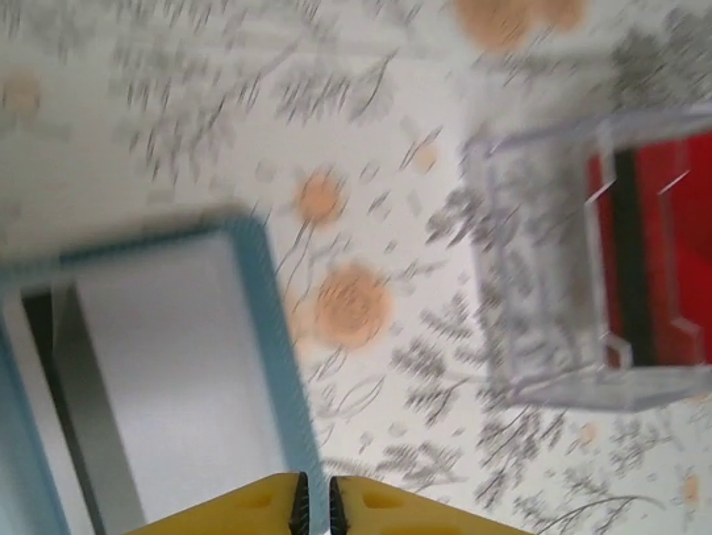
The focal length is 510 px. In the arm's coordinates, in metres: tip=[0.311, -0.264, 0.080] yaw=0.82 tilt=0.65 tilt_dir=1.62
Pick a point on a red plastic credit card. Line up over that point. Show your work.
Red plastic credit card: pixel (677, 243)
Spot straight below the gripper: (222, 430)
Offset right in the picture ≈ 0.164 m
Offset up in the picture ≈ 0.056 m
Picture right, in the arm's axes = (cos(yaw), sin(yaw)) = (cos(0.82), sin(0.82)) = (0.682, 0.731)
Picture up, in the arm's axes = (-sin(yaw), cos(yaw)) = (-0.731, 0.682)
Move = offset right · picture right + offset up · picture up = 0.164 · (0.682, 0.731) + 0.056 · (-0.731, 0.682) = (0.071, 0.158) m
New position = tip + move = (0.311, -0.264) + (0.071, 0.158) = (0.382, -0.106) m
Distance to move = √(0.071² + 0.158²) = 0.173 m
Lined up before the move (within 0.02 m)? 0.173 ≥ 0.02, so no
